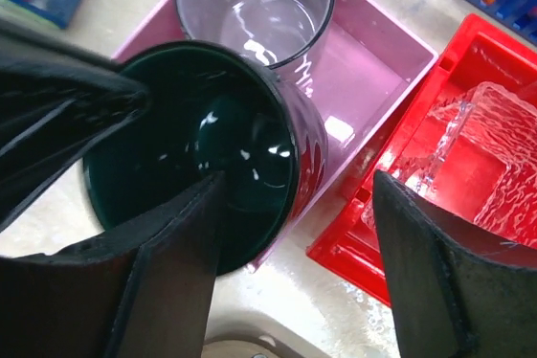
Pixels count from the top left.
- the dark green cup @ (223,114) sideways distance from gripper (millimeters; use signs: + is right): -38
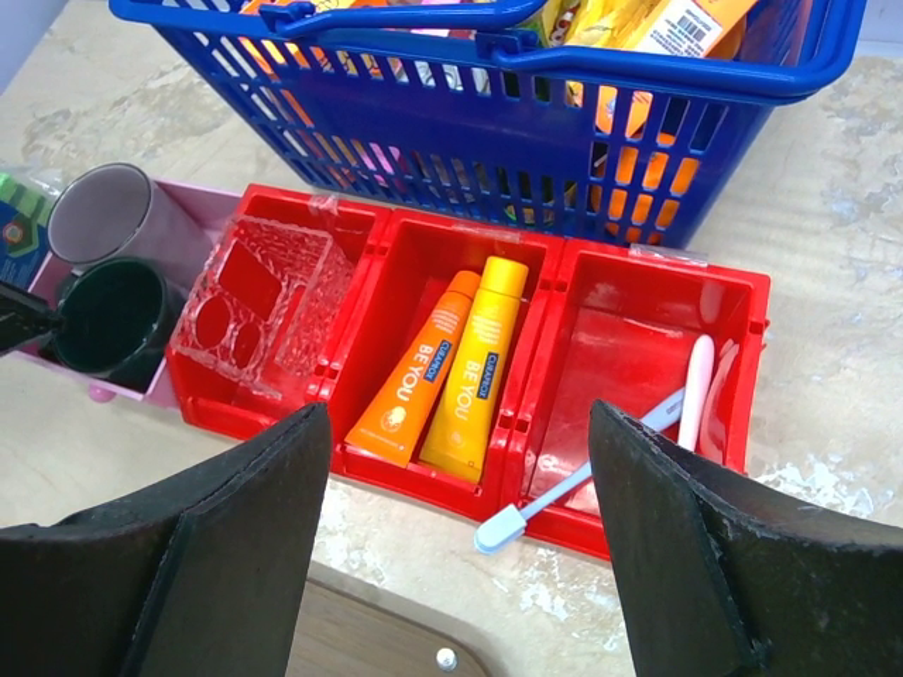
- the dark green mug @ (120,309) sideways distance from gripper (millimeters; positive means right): -256
